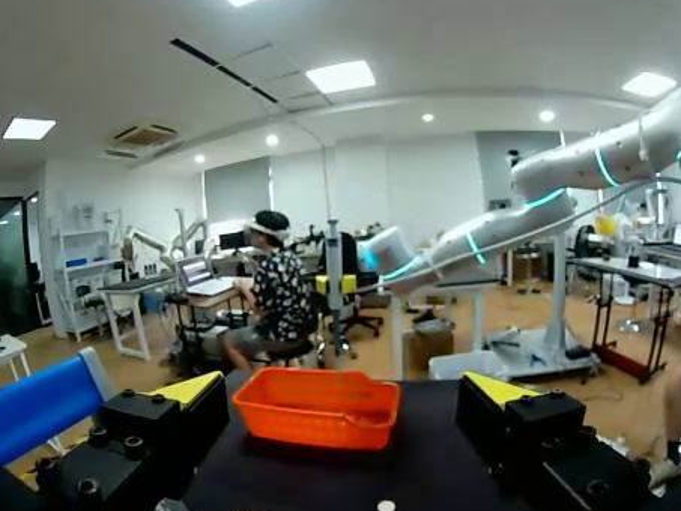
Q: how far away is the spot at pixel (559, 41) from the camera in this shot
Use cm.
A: About 179.3 cm.
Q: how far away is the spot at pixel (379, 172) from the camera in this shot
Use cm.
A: About 514.7 cm.
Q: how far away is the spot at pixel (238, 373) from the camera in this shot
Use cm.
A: About 82.0 cm.
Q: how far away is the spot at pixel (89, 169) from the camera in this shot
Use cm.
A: About 365.4 cm.
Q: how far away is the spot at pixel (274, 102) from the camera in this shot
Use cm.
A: About 341.4 cm.
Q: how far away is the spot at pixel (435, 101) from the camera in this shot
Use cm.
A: About 346.1 cm.
